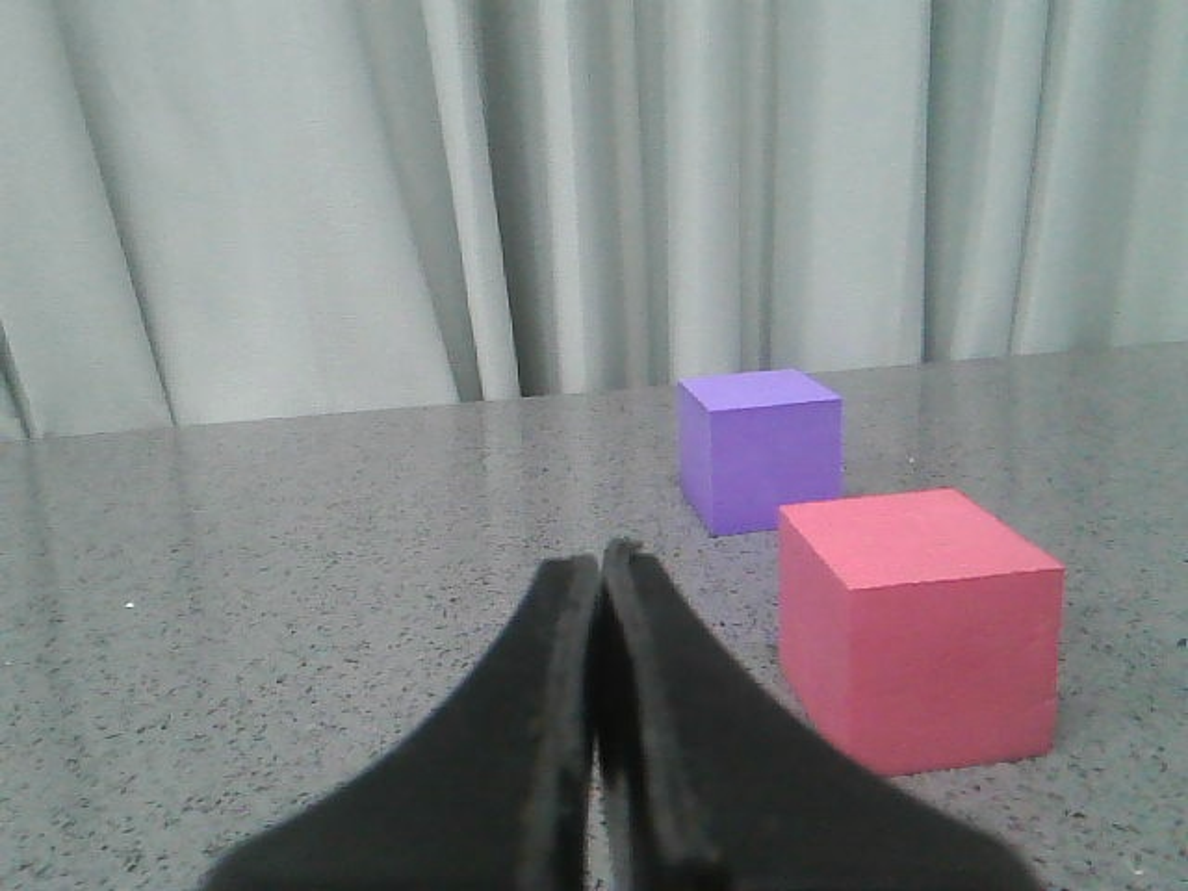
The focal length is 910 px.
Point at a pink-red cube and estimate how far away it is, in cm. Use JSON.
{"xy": [919, 630], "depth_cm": 24.2}
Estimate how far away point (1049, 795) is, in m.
0.24
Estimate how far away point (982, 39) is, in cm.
64.0
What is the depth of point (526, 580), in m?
0.38
